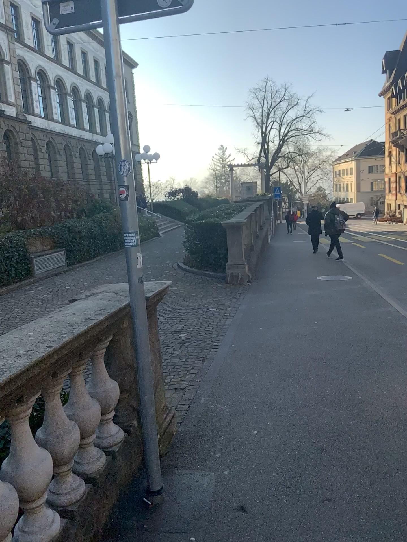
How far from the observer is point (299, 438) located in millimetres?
2979

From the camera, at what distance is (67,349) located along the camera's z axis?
1838 millimetres

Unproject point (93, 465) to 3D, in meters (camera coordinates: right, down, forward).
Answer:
(-0.53, 0.98, 2.20)

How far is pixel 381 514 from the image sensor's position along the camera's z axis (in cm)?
224

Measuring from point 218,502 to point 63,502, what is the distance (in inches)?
32.2

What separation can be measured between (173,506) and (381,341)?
340 cm

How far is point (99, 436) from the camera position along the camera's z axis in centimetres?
252

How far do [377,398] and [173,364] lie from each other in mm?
1996

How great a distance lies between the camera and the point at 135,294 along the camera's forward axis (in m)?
2.48

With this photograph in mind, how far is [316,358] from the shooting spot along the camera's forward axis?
4.51m

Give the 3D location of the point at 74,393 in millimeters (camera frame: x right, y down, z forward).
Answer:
(-629, 631, 2205)

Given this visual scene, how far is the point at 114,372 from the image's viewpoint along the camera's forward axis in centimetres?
286

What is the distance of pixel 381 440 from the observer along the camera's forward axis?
293 centimetres

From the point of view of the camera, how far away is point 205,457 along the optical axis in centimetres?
279

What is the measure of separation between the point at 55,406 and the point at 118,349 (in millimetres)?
951

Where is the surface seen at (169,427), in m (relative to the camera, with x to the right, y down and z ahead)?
(-0.23, 1.13, 3.11)

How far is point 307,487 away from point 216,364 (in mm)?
2086
